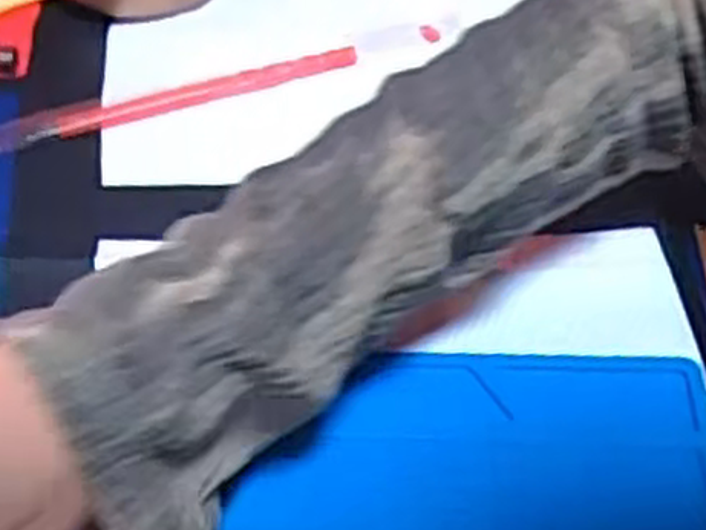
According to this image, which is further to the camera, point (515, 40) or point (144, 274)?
point (515, 40)

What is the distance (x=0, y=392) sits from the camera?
0.26 meters

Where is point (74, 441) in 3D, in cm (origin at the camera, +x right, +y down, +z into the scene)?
(-6.5, 4.1, 26.6)

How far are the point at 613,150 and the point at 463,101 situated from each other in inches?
2.31

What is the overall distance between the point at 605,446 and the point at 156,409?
15.6 centimetres

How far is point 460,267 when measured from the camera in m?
0.36

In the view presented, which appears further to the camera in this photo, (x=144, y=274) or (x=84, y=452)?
(x=144, y=274)

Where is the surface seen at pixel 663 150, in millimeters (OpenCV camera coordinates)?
(100, -37, 387)

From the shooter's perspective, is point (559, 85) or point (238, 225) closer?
point (238, 225)

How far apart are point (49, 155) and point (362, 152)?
0.19m

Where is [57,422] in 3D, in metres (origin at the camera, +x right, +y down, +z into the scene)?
(-0.069, 0.037, 0.264)

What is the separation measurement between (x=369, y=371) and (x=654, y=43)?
13.4cm

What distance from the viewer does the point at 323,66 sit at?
508mm

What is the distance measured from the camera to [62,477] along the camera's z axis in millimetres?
262

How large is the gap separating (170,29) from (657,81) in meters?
0.25

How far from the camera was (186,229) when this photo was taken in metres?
0.31

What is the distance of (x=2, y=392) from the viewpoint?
0.26 meters

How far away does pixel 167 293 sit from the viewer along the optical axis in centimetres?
29.3

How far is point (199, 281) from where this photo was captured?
0.30 m

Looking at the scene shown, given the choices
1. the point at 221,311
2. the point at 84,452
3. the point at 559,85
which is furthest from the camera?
the point at 559,85

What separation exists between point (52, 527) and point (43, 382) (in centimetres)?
3.4

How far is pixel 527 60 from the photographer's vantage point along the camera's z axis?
348 mm

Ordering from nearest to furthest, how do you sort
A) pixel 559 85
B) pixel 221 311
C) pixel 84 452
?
pixel 84 452
pixel 221 311
pixel 559 85
